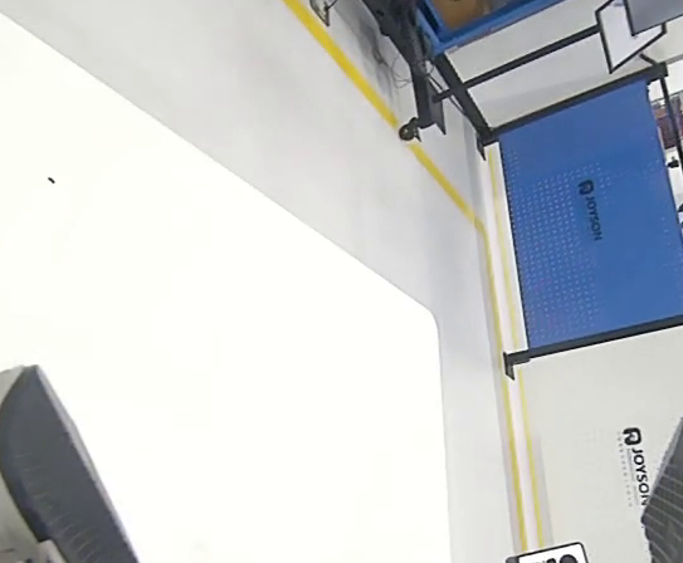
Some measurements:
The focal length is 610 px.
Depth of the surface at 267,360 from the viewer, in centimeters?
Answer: The camera is 51.8 centimeters from the surface at 267,360.
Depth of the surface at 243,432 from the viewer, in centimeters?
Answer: The camera is 47.0 centimeters from the surface at 243,432.
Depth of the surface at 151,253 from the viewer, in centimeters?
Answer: The camera is 44.0 centimeters from the surface at 151,253.
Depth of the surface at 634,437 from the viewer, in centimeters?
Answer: The camera is 281.1 centimeters from the surface at 634,437.
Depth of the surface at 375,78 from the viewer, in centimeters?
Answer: The camera is 272.2 centimeters from the surface at 375,78.
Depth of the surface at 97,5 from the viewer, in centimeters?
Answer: The camera is 147.7 centimeters from the surface at 97,5.
